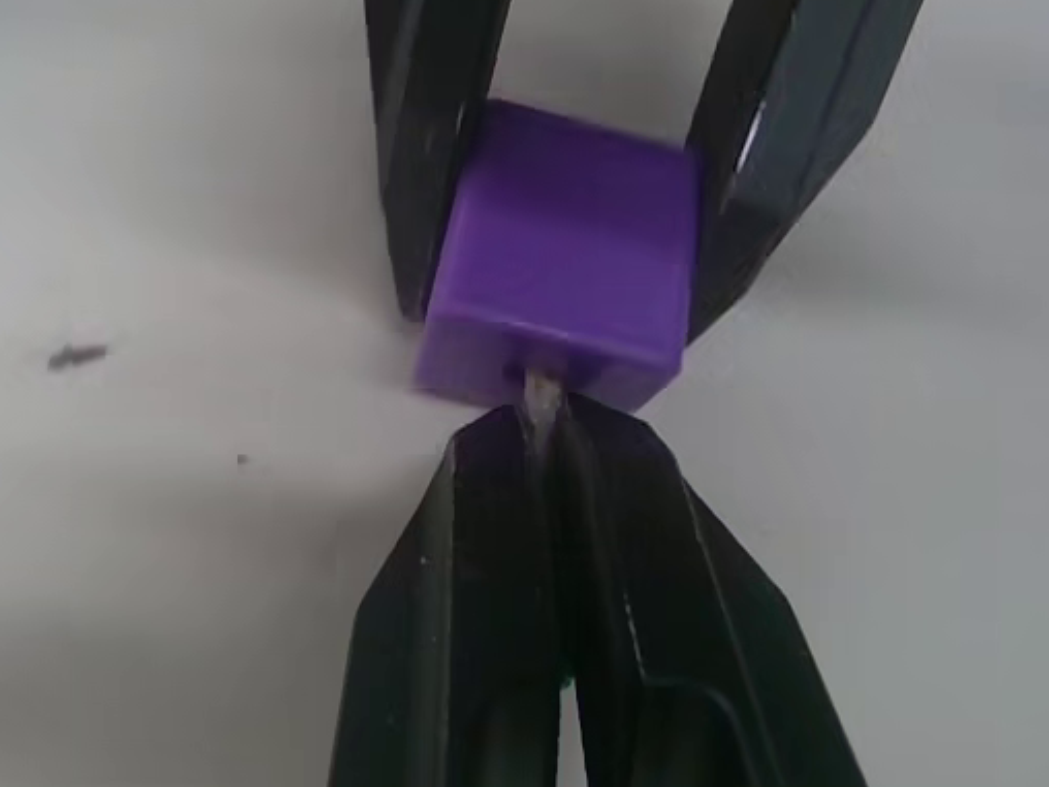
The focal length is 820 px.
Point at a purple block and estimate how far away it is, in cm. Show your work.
Pixel: (566, 253)
Opposite edges: (445, 242), (689, 302)
Span in pixels = √((689 − 445)² + (302 − 242)²) = 251 px
Actual span ≈ 2.9 cm
Distance = focal length × actual span ÷ span in pixels = 820 × 2.9 ÷ 251 = 9.5 cm
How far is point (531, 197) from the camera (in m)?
0.095
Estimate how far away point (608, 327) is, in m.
0.090
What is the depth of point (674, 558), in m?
0.066
